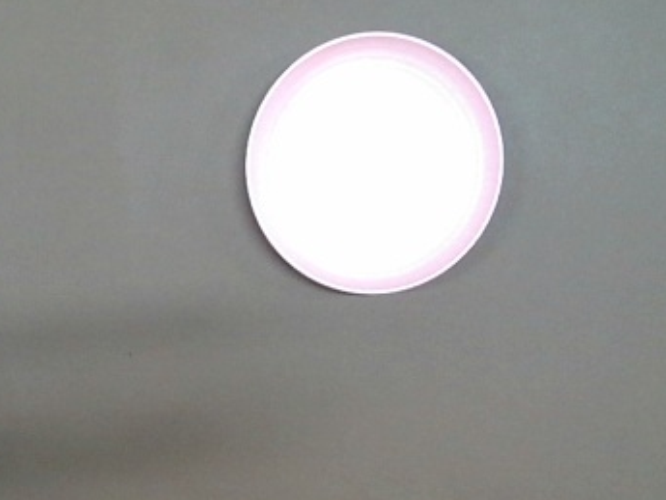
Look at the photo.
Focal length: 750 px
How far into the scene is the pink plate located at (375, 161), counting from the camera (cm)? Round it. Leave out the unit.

61

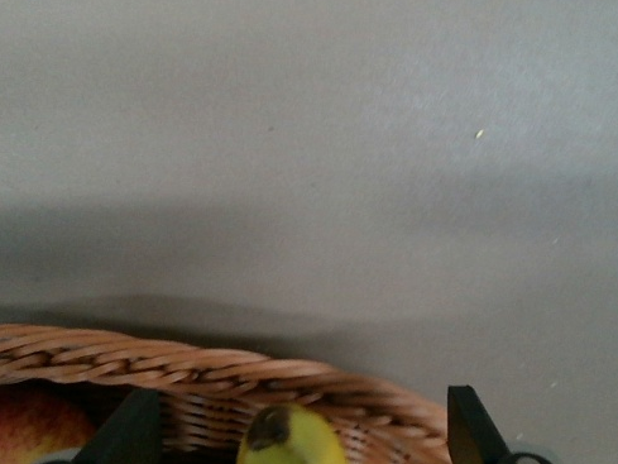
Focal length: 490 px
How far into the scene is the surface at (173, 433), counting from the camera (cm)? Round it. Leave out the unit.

22

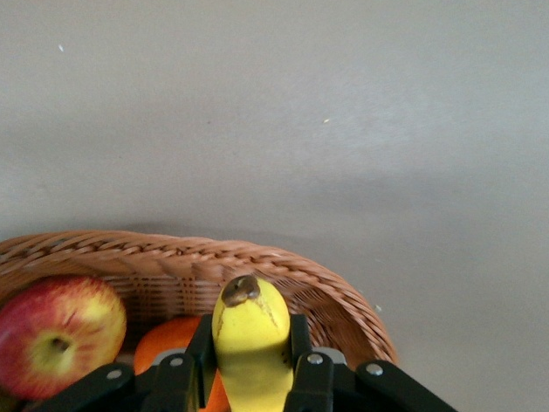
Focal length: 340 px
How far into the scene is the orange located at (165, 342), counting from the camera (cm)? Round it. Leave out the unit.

22

